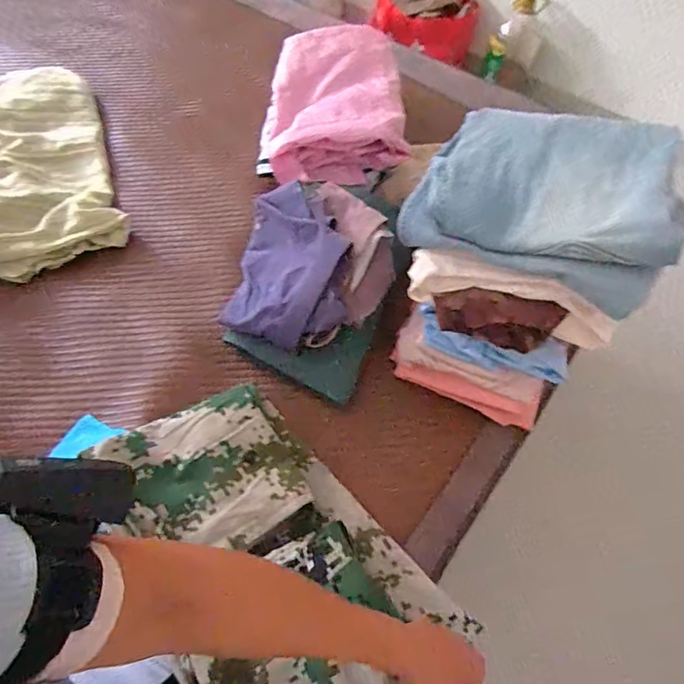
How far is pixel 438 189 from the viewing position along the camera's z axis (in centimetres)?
52.3

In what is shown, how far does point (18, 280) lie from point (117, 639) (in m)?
0.577

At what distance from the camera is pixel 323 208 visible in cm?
65.3

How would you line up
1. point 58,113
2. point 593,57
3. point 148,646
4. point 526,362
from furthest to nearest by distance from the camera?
1. point 593,57
2. point 58,113
3. point 526,362
4. point 148,646

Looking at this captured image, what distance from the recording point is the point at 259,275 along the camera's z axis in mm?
664

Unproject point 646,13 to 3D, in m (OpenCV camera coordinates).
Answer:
(0.970, -1.047, 1.697)

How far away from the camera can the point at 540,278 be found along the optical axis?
49.6 cm

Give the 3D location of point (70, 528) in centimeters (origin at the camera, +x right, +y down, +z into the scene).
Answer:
(-14.8, 10.2, 26.7)

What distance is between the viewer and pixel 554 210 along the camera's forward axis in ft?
1.620

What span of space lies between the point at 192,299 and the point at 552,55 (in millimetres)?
1762

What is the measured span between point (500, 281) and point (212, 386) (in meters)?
0.375

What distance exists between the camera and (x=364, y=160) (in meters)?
0.750

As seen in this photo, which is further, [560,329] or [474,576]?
[474,576]

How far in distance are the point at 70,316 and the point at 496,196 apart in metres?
0.576

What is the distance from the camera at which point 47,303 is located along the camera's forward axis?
0.699 meters

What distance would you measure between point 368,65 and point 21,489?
78.2cm

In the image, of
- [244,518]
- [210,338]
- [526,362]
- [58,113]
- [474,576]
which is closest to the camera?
[244,518]

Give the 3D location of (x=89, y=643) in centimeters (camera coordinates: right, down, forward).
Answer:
(-13.1, 15.7, 25.4)

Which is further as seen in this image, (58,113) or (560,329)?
(58,113)

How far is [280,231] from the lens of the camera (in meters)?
0.669

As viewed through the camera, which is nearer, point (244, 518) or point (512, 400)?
point (244, 518)

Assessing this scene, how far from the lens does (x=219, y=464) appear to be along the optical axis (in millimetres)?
544

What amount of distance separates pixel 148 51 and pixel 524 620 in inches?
62.89
